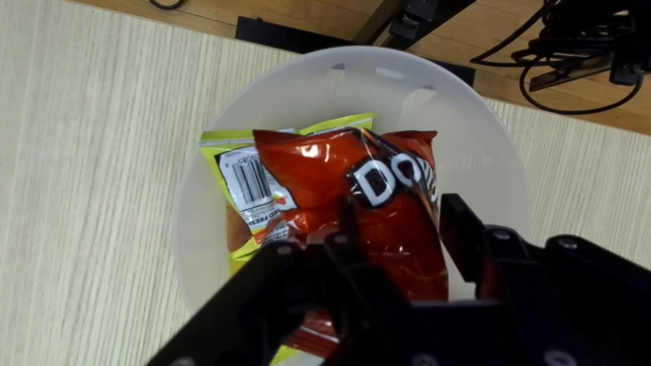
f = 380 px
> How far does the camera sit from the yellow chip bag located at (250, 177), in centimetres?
20.0 cm
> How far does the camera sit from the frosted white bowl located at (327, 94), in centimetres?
25.0 cm
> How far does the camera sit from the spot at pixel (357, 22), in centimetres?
100.2 cm
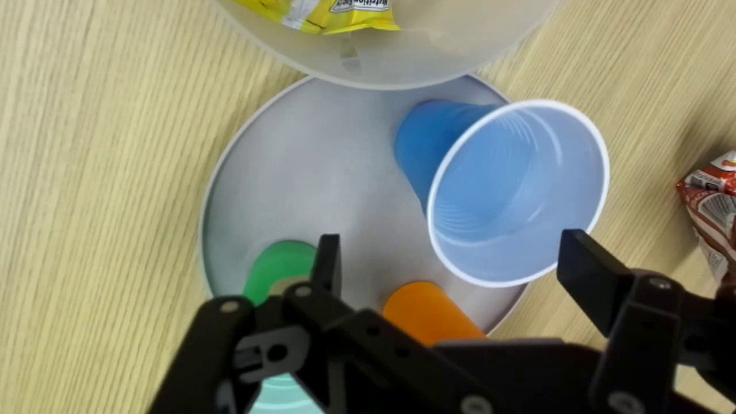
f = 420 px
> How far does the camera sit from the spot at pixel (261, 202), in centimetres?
29.6 cm
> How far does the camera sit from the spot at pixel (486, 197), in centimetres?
27.8 cm
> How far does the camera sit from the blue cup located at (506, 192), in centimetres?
26.4 cm
